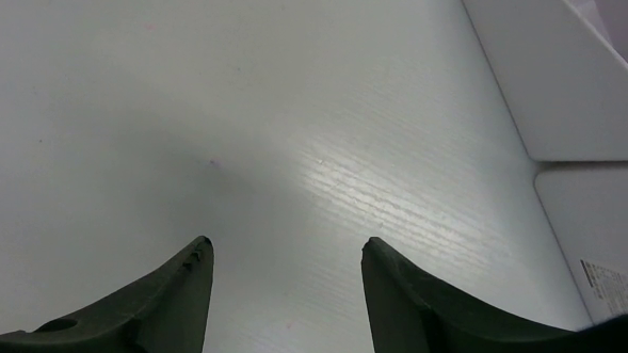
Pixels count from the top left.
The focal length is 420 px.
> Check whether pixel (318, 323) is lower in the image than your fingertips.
Yes.
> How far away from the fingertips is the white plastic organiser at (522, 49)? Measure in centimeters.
The gap is 21.2cm.
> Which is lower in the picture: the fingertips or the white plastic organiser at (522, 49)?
The fingertips are lower in the picture.
